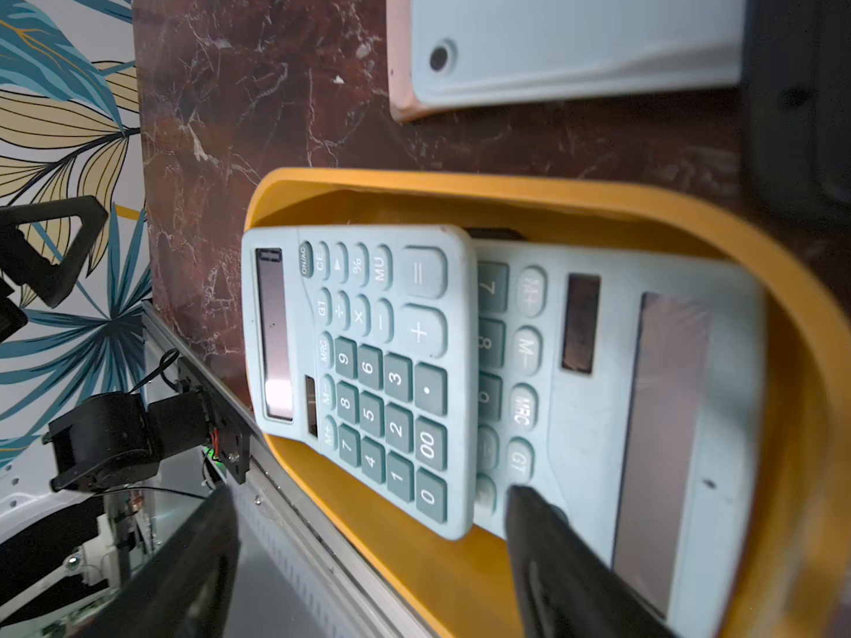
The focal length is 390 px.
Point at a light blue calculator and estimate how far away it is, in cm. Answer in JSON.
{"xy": [470, 365], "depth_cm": 14.3}
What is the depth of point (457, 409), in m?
0.147
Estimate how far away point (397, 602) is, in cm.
27.7
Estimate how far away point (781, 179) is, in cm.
8.0
